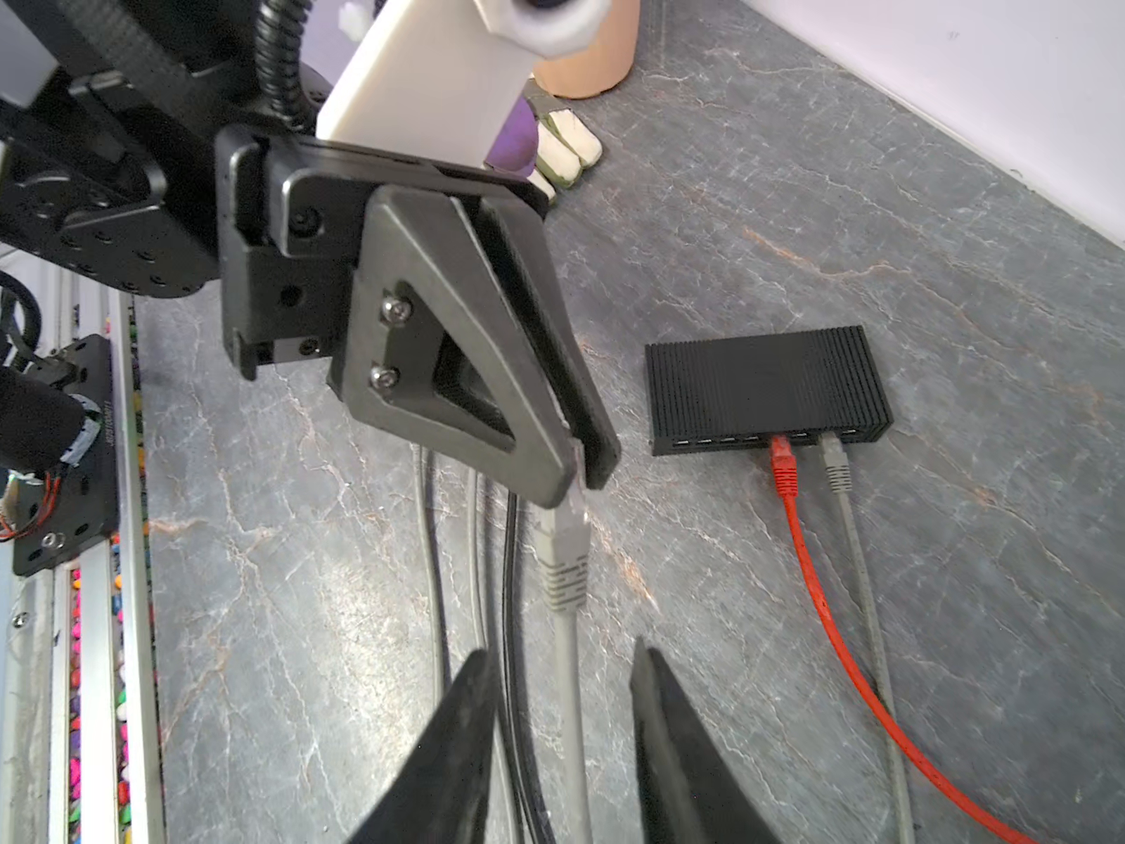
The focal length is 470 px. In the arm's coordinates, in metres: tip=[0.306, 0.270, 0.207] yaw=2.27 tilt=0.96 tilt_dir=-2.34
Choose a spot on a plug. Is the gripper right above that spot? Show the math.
Plug: at (562, 544)
Spot straight below the gripper: (606, 673)
Error right in the picture ~ -0.001 m
Error up in the picture ~ 0.028 m
Picture right, in the arm's axes = (cos(yaw), sin(yaw)) = (cos(2.27), sin(2.27)) = (-0.644, 0.765)
Picture up, in the arm's axes = (-sin(yaw), cos(yaw)) = (-0.765, -0.644)
Move = error right * picture right + error up * picture up = -0.001 * (-0.644, 0.765) + 0.028 * (-0.765, -0.644) = (-0.021, -0.019) m
Target = tip + move = (0.306, 0.270) + (-0.021, -0.019) = (0.285, 0.251) m
Distance to move = sqrt((-0.021)**2 + (-0.019)**2) = 0.028 m
Lined up (within 0.02 m)? 0.028 >= 0.02, so no
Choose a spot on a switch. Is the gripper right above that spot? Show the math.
Switch: at (768, 384)
Spot straight below the gripper: (606, 673)
Error right in the picture ~ 0.110 m
Error up in the picture ~ 0.151 m
Picture right, in the arm's axes = (cos(yaw), sin(yaw)) = (cos(2.27), sin(2.27)) = (-0.644, 0.765)
Picture up, in the arm's axes = (-sin(yaw), cos(yaw)) = (-0.765, -0.644)
Move = error right * picture right + error up * picture up = 0.110 * (-0.644, 0.765) + 0.151 * (-0.765, -0.644) = (-0.186, -0.013) m
Target = tip + move = (0.306, 0.270) + (-0.186, -0.013) = (0.120, 0.257) m
Distance to move = sqrt((-0.186)**2 + (-0.013)**2) = 0.186 m
Lined up (within 0.02 m)? 0.186 >= 0.02, so no
